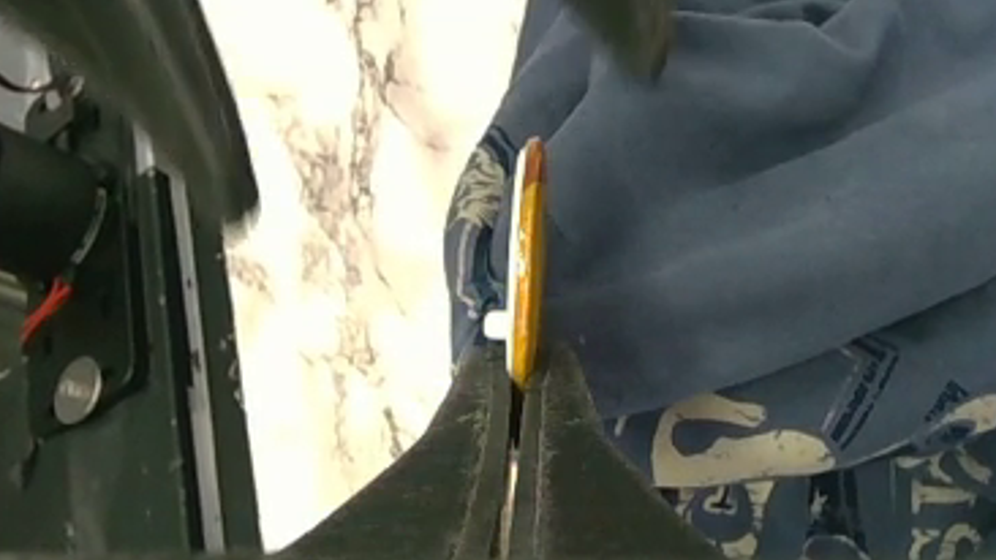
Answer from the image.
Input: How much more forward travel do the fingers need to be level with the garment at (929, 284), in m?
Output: Roughly 0.029 meters.
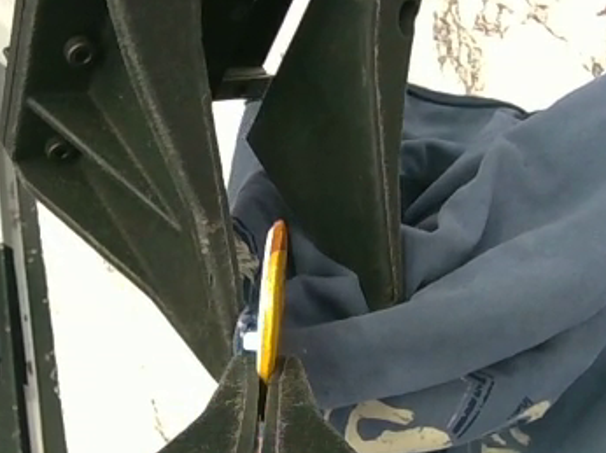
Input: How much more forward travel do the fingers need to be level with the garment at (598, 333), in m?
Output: Roughly 0.036 meters.
